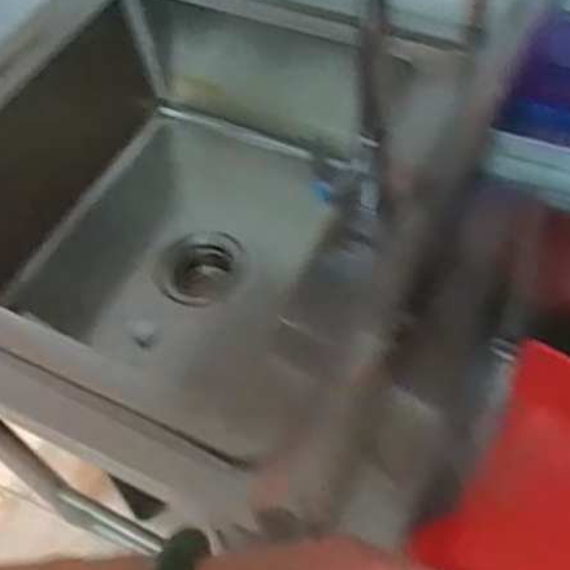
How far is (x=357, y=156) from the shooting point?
2.212ft

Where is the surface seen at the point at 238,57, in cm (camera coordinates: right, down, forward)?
(-6.8, -33.2, 106.6)

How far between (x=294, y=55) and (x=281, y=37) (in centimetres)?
3.9

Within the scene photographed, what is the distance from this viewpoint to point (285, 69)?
1088mm

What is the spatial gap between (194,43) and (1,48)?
26.2 centimetres

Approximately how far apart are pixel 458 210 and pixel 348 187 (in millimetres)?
109

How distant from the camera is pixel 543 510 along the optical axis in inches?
34.68

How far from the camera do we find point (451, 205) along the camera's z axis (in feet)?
2.036

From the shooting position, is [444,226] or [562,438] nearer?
[444,226]

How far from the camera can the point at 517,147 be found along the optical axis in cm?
63.6

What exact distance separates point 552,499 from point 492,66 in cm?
50.9

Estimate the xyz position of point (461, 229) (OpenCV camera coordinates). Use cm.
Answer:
(15.2, -4.8, 62.8)

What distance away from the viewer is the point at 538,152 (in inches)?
24.95

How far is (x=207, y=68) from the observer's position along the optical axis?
1.078 m

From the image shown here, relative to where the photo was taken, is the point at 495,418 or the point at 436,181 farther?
the point at 495,418

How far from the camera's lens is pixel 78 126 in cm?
101.8

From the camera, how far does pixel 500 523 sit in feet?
2.941

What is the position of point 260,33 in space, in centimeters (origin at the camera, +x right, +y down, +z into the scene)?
(-3.5, -35.7, 103.1)

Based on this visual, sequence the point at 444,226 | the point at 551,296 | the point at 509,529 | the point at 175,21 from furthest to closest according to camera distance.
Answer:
the point at 175,21
the point at 509,529
the point at 551,296
the point at 444,226

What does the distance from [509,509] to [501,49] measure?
0.535 meters

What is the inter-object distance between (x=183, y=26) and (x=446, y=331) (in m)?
0.611

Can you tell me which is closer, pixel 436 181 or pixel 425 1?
pixel 436 181

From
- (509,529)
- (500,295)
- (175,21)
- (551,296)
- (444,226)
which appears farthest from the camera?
(175,21)
